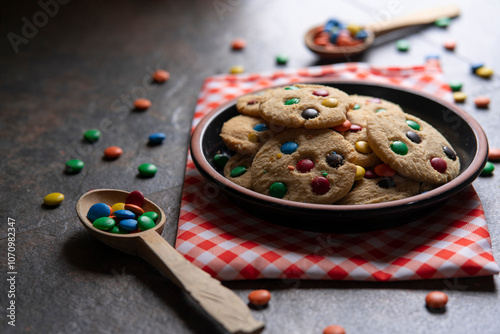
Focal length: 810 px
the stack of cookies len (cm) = 17.1
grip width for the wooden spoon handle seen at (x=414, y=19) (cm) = 1.4
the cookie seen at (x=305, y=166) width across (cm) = 7.1
